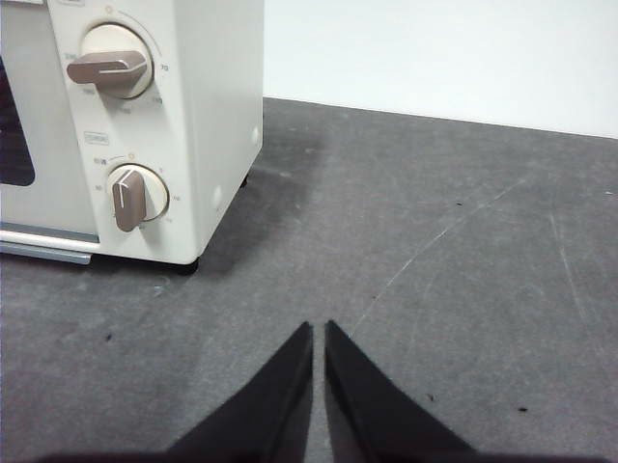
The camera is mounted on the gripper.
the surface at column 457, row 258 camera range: 371 mm
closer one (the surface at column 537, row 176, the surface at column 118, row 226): the surface at column 118, row 226
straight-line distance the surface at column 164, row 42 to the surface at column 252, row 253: 179 mm
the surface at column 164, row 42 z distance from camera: 212 mm
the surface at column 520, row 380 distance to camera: 267 mm
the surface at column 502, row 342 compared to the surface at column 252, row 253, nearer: the surface at column 502, row 342
